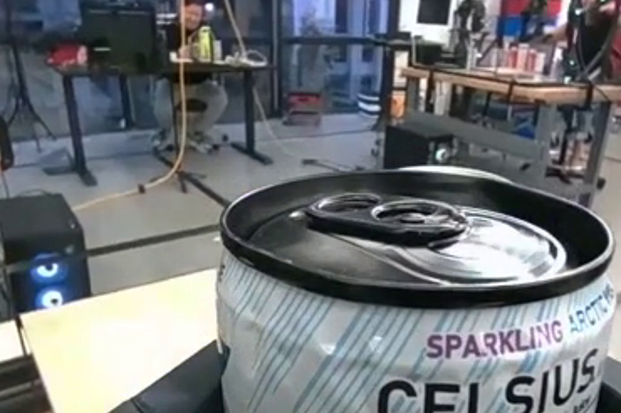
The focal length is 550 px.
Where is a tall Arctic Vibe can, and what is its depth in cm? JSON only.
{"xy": [417, 297], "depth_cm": 5.9}
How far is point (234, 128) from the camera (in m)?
4.592
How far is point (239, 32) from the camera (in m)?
4.285
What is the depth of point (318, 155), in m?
4.237
